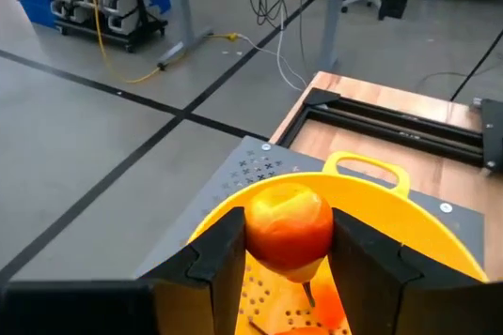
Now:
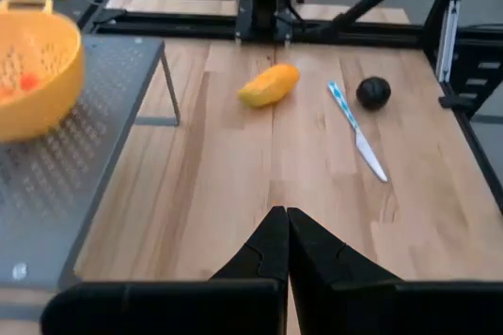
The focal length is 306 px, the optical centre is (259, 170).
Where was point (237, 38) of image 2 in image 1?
[487, 167]
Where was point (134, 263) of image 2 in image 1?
out of view
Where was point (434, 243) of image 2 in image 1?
out of view
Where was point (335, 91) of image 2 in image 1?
out of view
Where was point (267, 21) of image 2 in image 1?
out of view
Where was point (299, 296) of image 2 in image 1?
on the gripper
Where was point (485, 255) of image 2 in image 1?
out of view
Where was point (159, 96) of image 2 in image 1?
hidden
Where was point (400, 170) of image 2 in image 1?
out of view
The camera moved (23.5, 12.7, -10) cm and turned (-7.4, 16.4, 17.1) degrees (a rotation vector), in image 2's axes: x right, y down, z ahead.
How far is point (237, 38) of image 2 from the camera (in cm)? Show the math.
Same point in image 1: (487, 167)
Lens distortion: small
Without the rotation = (487, 167) rotated by (7.4, -16.4, -17.1) degrees = (362, 84)
Parallax in x = 362 − 237 = 125 px
Pixels from centre = 362 − 259 = 103 px
Depth = (focal length × move right − pixels from centre × move ahead) ÷ parallax = (306 × 23.5 − 103 × (-10)) ÷ 125 = (7191 − (-1030)) ÷ 125 = 8221 ÷ 125 = 65.8 cm
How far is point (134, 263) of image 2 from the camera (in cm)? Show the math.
Same point in image 1: out of view, so can't triangulate
Estimated depth ≈ 37.3 cm
